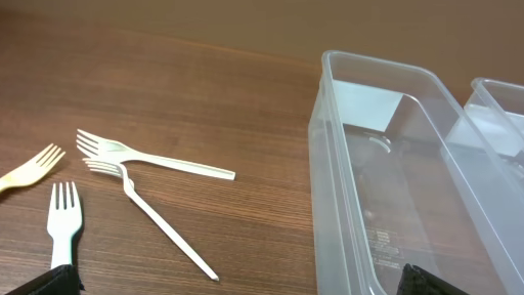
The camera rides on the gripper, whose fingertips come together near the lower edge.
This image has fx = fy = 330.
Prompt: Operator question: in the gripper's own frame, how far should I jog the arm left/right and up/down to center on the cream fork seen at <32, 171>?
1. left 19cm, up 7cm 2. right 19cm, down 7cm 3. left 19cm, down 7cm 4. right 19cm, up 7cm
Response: 3. left 19cm, down 7cm

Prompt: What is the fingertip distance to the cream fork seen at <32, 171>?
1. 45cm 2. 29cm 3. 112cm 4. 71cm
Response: 2. 29cm

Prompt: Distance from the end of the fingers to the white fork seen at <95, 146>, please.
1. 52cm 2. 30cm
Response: 2. 30cm

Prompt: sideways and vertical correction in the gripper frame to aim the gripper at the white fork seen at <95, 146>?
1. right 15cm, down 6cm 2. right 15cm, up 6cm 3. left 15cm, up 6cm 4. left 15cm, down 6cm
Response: 4. left 15cm, down 6cm

